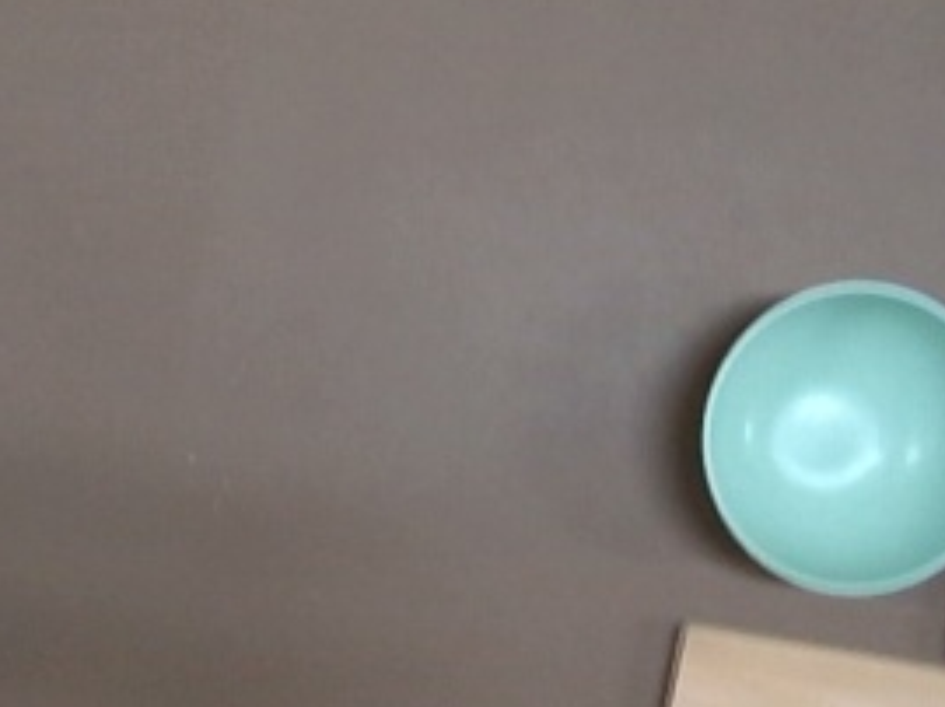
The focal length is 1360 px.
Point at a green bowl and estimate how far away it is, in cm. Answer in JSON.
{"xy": [855, 439], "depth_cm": 61.9}
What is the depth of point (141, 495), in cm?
63.3
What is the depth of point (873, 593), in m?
0.582
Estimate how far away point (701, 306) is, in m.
0.629
